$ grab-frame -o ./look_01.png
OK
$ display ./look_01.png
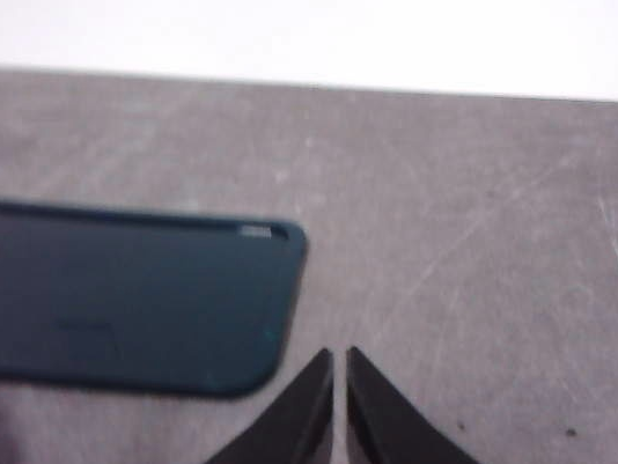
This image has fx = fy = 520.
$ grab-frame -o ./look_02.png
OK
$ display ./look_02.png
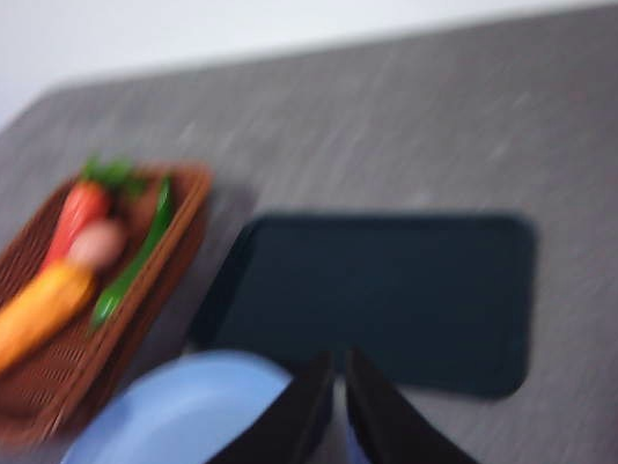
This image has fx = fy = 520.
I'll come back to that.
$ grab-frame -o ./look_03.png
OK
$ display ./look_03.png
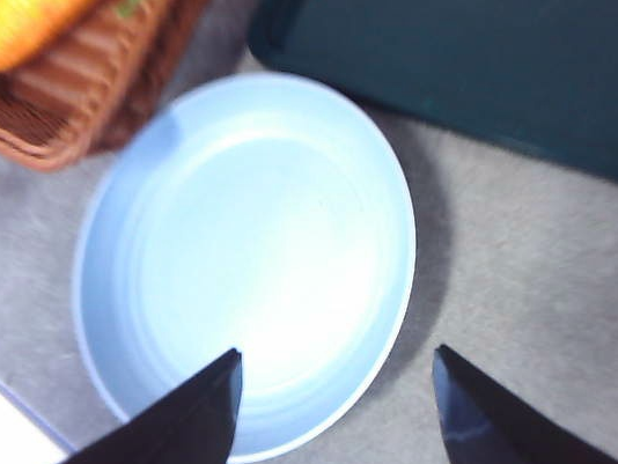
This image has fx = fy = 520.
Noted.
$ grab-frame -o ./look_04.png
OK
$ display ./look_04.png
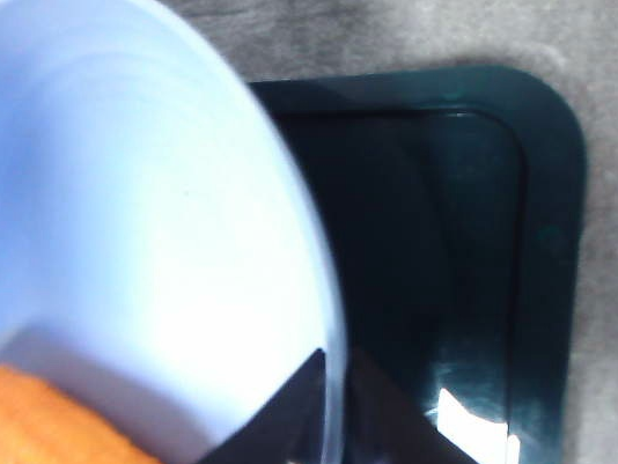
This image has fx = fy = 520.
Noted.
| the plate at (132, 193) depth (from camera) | 6.3in |
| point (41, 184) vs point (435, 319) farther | point (41, 184) |
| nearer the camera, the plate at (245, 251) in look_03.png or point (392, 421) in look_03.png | point (392, 421) in look_03.png |
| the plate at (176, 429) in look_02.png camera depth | 15.5in |
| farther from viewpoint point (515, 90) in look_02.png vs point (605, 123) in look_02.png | point (515, 90) in look_02.png |
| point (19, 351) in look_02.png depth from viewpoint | 18.2in |
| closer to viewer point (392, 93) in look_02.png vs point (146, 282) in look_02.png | point (146, 282) in look_02.png |
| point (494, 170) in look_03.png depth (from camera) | 9.8in |
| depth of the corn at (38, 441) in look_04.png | 5.6in |
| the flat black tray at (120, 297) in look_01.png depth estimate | 12.9in |
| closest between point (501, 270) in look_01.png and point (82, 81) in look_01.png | point (501, 270) in look_01.png |
